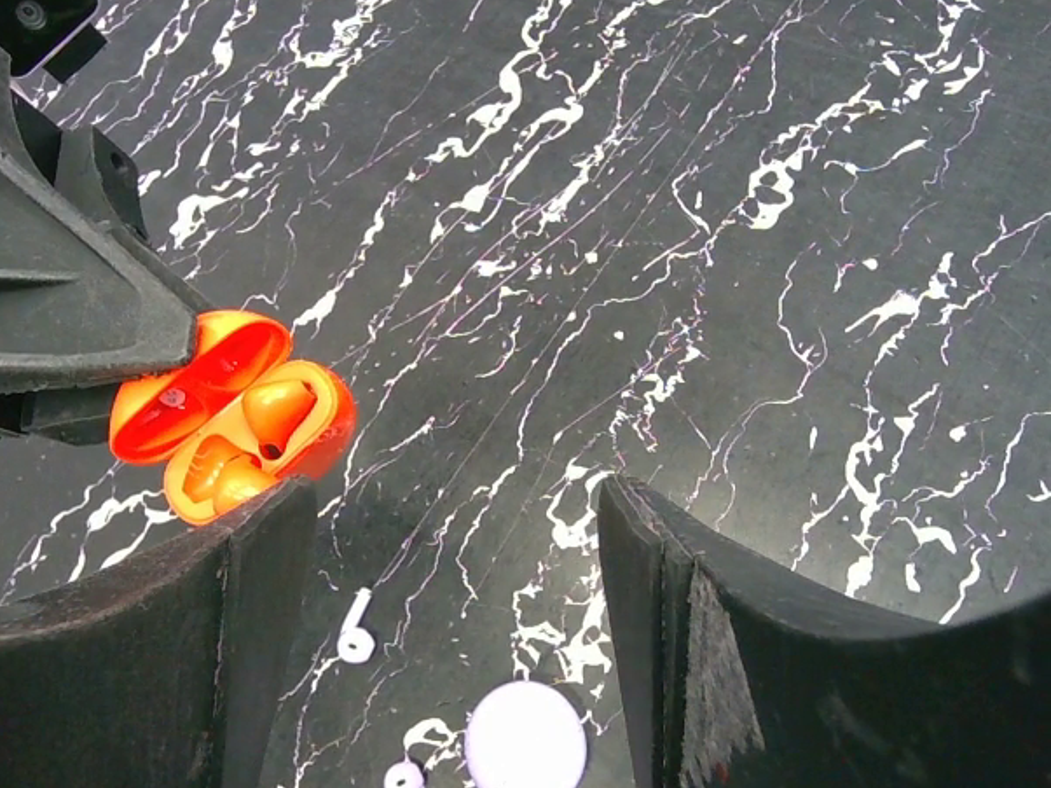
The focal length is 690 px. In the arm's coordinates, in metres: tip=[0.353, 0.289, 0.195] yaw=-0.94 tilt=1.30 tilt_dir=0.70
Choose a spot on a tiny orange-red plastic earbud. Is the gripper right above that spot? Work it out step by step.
Tiny orange-red plastic earbud: at (280, 404)
Going straight down, the gripper lands at: (561, 601)
Offset right in the image ≈ -0.038 m
Offset up in the image ≈ 0.019 m
Image right, in the arm's axes = (cos(yaw), sin(yaw)) = (cos(-0.94), sin(-0.94)) = (0.590, -0.808)
Image up, in the arm's axes = (-sin(yaw), cos(yaw)) = (0.808, 0.590)
Move = offset right × image right + offset up × image up = -0.038 × (0.590, -0.808) + 0.019 × (0.808, 0.590) = (-0.007, 0.042) m
Goal = tip + move = (0.353, 0.289) + (-0.007, 0.042) = (0.346, 0.331) m
Distance to move = √((-0.007)² + 0.042²) = 0.043 m
Lined up (within 0.02 m)? 0.043 ≥ 0.02, so no
